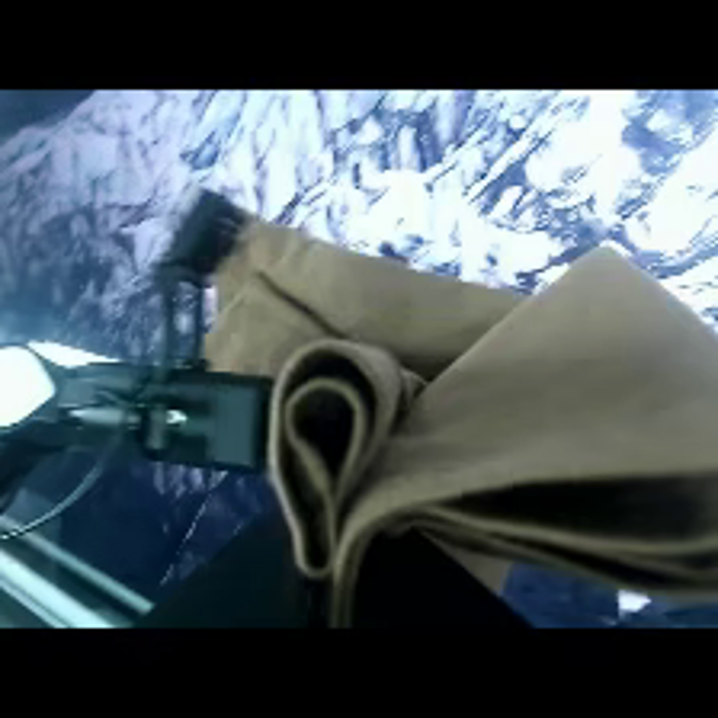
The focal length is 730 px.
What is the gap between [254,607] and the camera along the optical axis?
0.340 feet

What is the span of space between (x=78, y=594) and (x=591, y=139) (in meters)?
0.701

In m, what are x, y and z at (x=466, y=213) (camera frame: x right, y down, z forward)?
(0.105, -0.128, 0.507)

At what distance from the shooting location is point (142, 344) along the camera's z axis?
82.8 cm

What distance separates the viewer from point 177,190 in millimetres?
789

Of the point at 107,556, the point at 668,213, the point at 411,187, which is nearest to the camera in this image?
the point at 668,213

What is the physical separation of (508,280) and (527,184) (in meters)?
0.062

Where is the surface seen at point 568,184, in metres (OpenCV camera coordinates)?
(0.156, -0.132, 0.452)

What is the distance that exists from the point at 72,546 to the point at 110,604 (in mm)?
113

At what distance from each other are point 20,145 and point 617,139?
0.863 meters

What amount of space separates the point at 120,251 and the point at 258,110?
26.7 centimetres

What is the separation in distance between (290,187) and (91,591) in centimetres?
49.8

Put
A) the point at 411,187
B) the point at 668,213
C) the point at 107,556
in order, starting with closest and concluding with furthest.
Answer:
1. the point at 668,213
2. the point at 411,187
3. the point at 107,556

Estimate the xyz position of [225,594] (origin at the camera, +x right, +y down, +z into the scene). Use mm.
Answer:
(-13, 28, 106)

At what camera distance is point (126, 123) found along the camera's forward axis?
858mm

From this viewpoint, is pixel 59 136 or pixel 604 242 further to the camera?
pixel 59 136

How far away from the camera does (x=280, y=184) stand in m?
0.670

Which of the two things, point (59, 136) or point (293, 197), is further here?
point (59, 136)

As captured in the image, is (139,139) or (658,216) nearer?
(658,216)

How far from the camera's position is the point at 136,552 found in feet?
2.608

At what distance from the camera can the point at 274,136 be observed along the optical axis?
2.210ft

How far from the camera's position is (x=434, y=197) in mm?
532

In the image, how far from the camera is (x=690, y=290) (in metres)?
0.403
